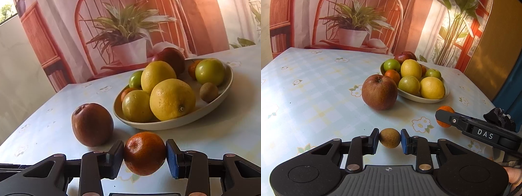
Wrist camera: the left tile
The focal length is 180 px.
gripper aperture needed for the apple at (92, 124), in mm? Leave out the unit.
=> 59
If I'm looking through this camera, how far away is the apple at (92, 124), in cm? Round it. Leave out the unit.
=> 23
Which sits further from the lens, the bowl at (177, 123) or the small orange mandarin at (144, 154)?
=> bowl
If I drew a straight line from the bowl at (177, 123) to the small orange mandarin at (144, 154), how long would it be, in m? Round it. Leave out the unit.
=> 0.09
